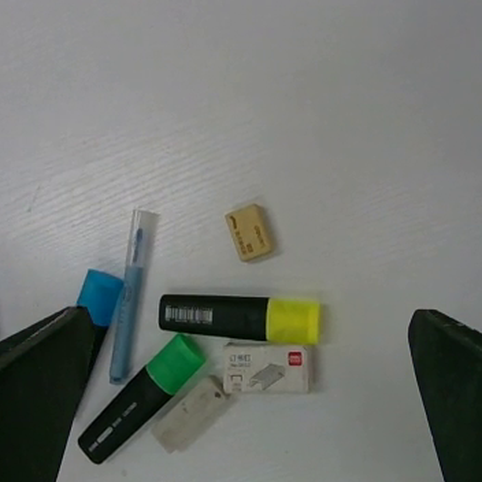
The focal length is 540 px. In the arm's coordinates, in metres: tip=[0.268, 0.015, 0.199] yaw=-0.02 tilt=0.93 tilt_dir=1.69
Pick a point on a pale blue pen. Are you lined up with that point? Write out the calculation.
Pale blue pen: at (144, 222)
Where the gripper would land if it went straight down: (310, 296)
Gap right in the picture ≈ -0.111 m
Gap up in the picture ≈ 0.050 m
Picture right, in the arm's axes = (cos(yaw), sin(yaw)) = (cos(-0.02), sin(-0.02)) = (1.000, -0.020)
Picture up, in the arm's axes = (-sin(yaw), cos(yaw)) = (0.020, 1.000)
Move = gap right × picture right + gap up × picture up = -0.111 × (1.000, -0.020) + 0.050 × (0.020, 1.000) = (-0.110, 0.052) m
Goal = tip + move = (0.268, 0.015) + (-0.110, 0.052) = (0.158, 0.067) m
Distance to move = √((-0.110)² + 0.052²) = 0.122 m
Lined up (within 0.02 m)? 0.122 ≥ 0.02, so no
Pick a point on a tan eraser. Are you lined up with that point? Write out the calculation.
Tan eraser: at (247, 225)
Where the gripper would land if it went straight down: (310, 296)
Gap right in the picture ≈ -0.038 m
Gap up in the picture ≈ 0.045 m
Picture right, in the arm's axes = (cos(yaw), sin(yaw)) = (cos(-0.02), sin(-0.02)) = (1.000, -0.020)
Picture up, in the arm's axes = (-sin(yaw), cos(yaw)) = (0.020, 1.000)
Move = gap right × picture right + gap up × picture up = -0.038 × (1.000, -0.020) + 0.045 × (0.020, 1.000) = (-0.037, 0.046) m
Goal = tip + move = (0.268, 0.015) + (-0.037, 0.046) = (0.231, 0.061) m
Distance to move = √((-0.037)² + 0.046²) = 0.059 m
Lined up (within 0.02 m)? 0.059 ≥ 0.02, so no
